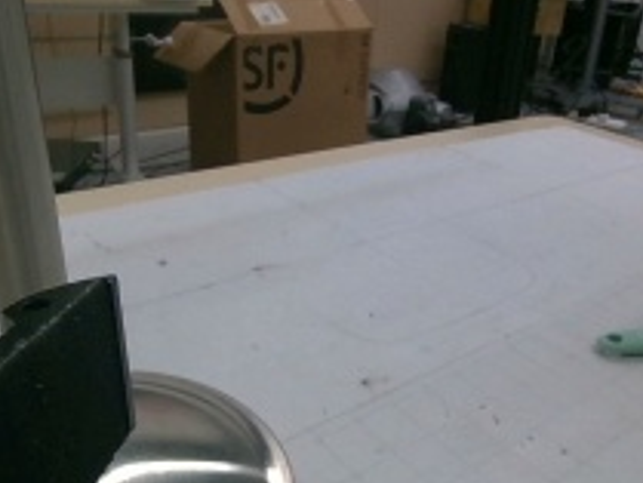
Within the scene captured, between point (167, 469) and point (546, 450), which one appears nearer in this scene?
point (167, 469)

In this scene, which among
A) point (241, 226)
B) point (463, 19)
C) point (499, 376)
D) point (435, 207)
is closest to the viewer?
point (499, 376)

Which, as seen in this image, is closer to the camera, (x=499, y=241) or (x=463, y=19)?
(x=499, y=241)

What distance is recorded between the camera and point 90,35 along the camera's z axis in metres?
2.217

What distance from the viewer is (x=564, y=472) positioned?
0.822 ft

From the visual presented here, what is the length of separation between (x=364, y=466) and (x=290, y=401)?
4.9 centimetres

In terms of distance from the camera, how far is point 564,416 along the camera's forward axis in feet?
0.924

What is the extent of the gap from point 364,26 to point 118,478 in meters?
2.054

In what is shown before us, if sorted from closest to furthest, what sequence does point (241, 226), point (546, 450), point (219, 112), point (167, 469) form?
1. point (167, 469)
2. point (546, 450)
3. point (241, 226)
4. point (219, 112)

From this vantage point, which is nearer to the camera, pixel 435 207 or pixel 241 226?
pixel 241 226

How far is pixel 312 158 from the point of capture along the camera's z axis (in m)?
0.594

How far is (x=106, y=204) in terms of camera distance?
474 mm

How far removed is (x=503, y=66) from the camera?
66.33 inches

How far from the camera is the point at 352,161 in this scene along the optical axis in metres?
0.595

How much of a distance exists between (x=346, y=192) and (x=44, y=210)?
35.3cm

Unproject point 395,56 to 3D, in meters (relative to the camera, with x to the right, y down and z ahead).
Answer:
(0.380, -0.927, 3.377)

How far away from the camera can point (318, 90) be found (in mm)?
2098

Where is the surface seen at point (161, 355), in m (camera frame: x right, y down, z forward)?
(-0.072, 0.053, 0.313)

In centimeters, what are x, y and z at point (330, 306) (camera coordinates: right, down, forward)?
(0.6, 3.5, 36.0)

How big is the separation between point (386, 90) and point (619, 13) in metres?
1.835

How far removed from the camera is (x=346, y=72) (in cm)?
213.6

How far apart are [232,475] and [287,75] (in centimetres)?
186.1

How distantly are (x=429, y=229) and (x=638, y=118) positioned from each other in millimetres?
3547
